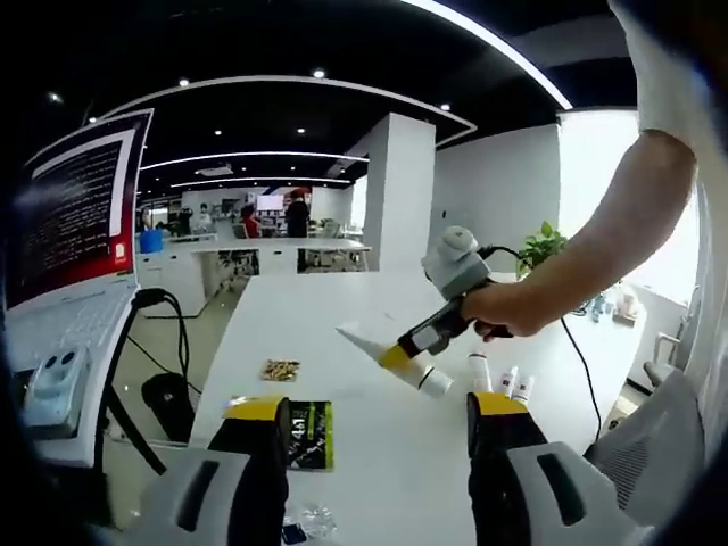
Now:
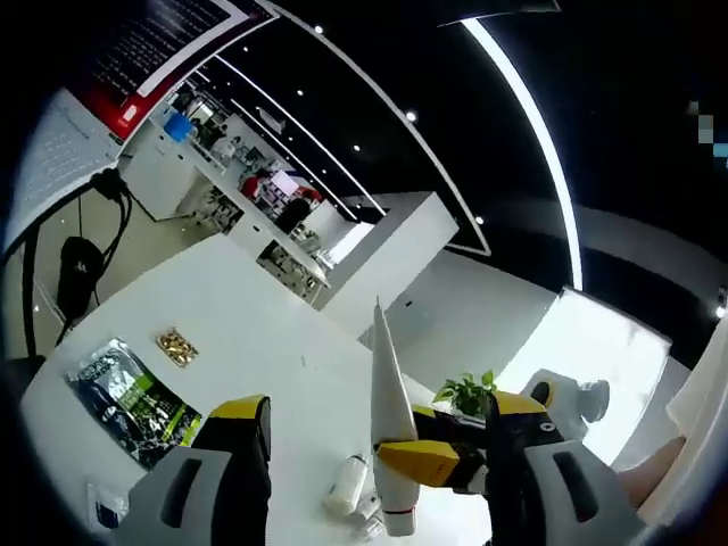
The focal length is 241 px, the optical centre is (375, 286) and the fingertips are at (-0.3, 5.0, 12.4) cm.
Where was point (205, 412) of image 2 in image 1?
[331, 399]
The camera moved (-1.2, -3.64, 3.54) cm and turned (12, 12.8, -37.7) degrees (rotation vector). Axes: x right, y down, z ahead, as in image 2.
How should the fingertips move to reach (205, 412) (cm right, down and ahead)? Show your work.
Same point in image 1: (331, 399)
Lens distortion: too large to triangulate
Depth ~ 22.6 cm
Right of the camera ~ -22.4 cm
Down from the camera ~ 16.5 cm
Offset = (right, down, depth) - fingertips = (-22.4, 16.5, 22.6) - (-0.3, 5.0, 12.4) = (-22.1, 11.5, 10.2) cm
Is that point where the fingertips would close? no
